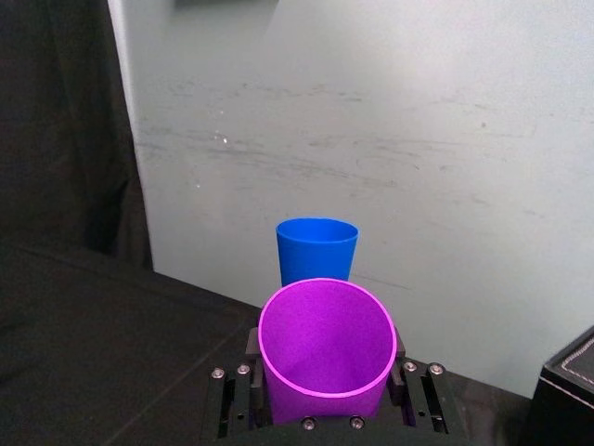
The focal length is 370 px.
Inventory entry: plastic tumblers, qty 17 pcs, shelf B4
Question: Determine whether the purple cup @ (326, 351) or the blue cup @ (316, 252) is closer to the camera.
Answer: purple cup

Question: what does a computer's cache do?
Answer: It keeps frequently used data close at hand so it can be accessed faster.

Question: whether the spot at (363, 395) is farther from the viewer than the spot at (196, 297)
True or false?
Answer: false

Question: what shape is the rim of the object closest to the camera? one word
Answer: Round

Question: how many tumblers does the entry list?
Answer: 17 pcs

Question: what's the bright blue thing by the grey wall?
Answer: It's a blue cup.

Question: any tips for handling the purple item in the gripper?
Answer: Grip it gently so the sides don't get squeezed out of shape, and keep it upright.

